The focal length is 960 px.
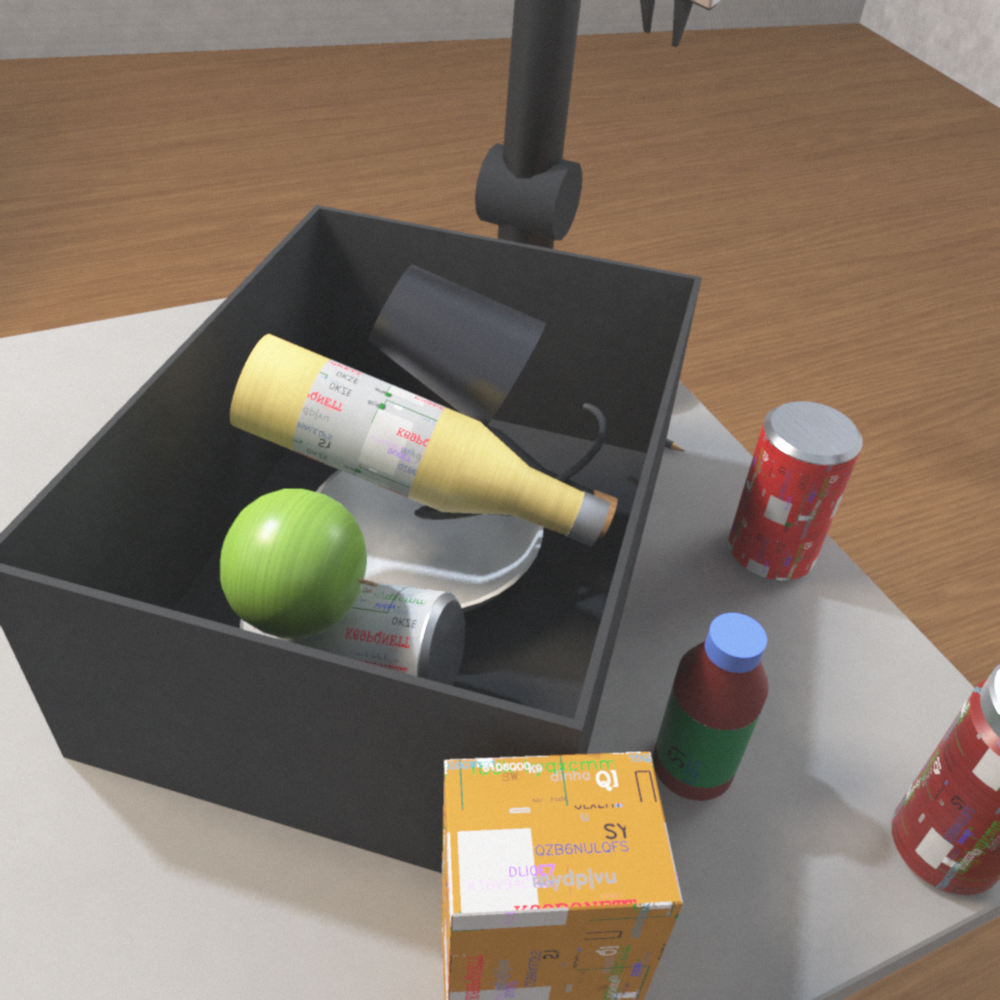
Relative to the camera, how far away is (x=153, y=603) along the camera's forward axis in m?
0.629

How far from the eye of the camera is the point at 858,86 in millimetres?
3514

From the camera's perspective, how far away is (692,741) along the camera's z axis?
540 mm

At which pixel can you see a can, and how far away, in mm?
(793, 489), 646 mm

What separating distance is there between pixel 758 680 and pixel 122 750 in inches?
14.09

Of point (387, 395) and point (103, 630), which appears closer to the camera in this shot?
point (103, 630)

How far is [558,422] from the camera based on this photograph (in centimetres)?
81.1

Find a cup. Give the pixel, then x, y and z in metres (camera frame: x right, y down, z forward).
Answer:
(455, 341), at (-0.028, -0.100, 0.603)

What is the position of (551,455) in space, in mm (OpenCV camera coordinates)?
(43, -37, 797)

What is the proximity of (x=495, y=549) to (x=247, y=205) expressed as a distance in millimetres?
2186

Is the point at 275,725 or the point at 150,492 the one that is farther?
the point at 150,492

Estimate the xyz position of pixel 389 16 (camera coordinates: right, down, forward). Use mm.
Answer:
(-407, -1780, 3535)

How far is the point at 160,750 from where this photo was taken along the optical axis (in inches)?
20.98

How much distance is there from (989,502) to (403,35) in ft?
9.125

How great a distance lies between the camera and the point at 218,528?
2.286 feet

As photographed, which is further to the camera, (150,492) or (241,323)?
(241,323)

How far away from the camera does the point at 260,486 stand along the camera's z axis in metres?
0.751

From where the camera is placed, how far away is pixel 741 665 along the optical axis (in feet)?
1.646

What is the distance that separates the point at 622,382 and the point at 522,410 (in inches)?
3.68
